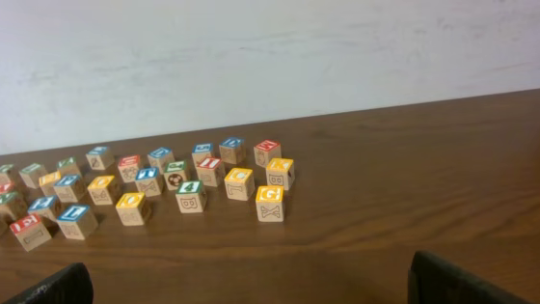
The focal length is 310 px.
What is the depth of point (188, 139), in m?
0.60
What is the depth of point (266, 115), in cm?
60.8
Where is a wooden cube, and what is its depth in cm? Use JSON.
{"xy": [133, 208], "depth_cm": 38.1}
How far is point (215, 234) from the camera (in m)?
0.36
